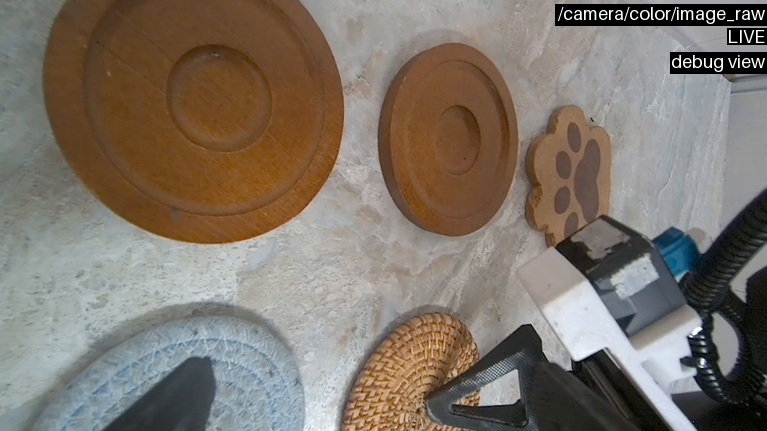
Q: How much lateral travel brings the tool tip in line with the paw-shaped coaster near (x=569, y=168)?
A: Right by 16.5 centimetres.
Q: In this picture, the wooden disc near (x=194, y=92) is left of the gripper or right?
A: Left.
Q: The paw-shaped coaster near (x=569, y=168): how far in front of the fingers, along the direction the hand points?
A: 20.0 centimetres.
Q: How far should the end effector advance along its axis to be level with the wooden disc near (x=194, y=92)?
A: 8.0 centimetres.
